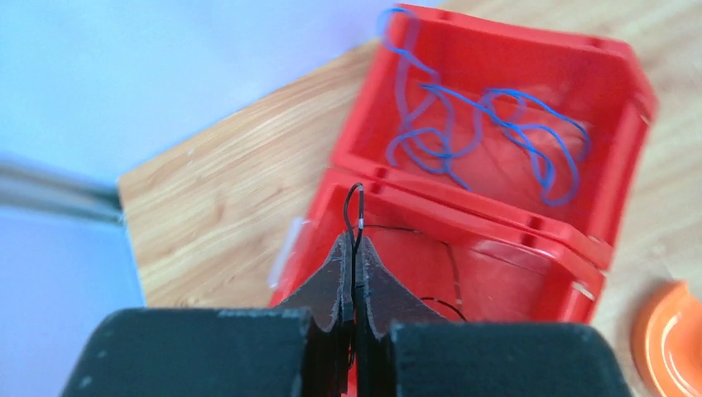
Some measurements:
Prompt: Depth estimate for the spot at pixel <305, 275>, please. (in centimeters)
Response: 22.0 cm

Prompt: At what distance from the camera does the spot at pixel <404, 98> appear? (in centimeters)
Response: 26.9 cm

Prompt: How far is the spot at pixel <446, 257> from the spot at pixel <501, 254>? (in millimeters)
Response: 40 mm

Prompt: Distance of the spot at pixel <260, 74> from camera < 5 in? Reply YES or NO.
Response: NO

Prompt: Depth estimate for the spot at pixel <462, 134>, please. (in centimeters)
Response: 28.4 cm

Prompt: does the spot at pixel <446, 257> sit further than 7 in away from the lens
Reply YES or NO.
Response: YES

